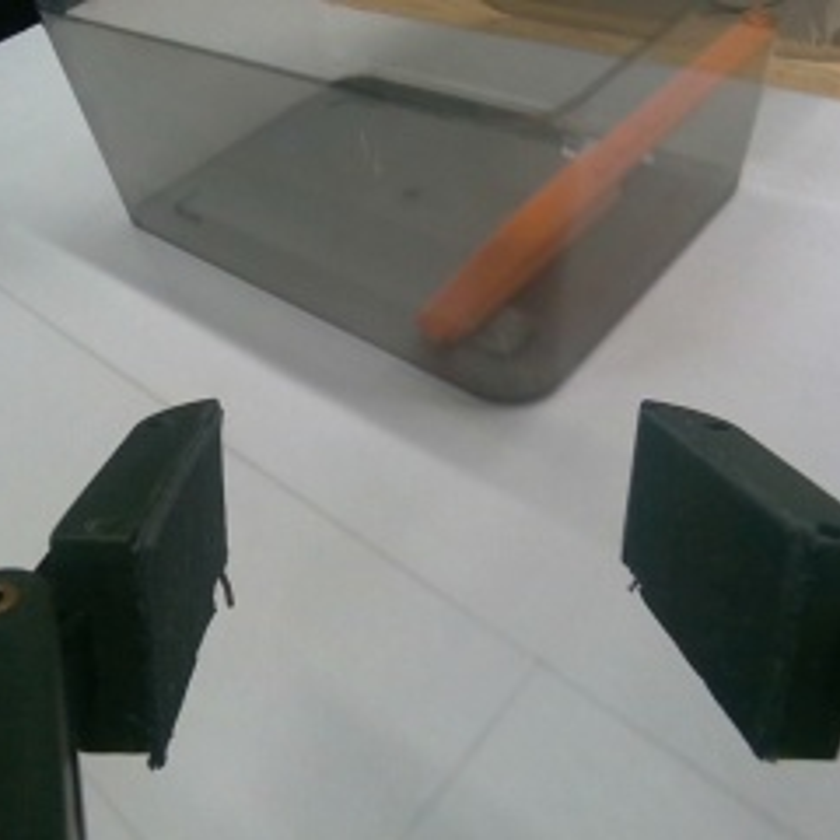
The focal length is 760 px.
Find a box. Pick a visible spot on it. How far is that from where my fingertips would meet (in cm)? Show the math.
Where the fingertips would meet: at (419, 463), depth ≈ 11.2 cm
Box: at (446, 166), depth ≈ 18.9 cm
Forward = object depth - fingertip depth = 18.9 - 11.2 = 7.7 cm
Right of the fingertips ≈ 1.3 cm
Down from the fingertips ≈ -6.9 cm
Distance = sqrt(forward^2 + right^2 + down^2) = sqrt(7.7^2 + 1.3^2 + (-6.9)^2) = 10.4 cm
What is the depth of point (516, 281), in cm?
20.7
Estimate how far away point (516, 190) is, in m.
0.184
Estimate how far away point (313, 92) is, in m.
0.204
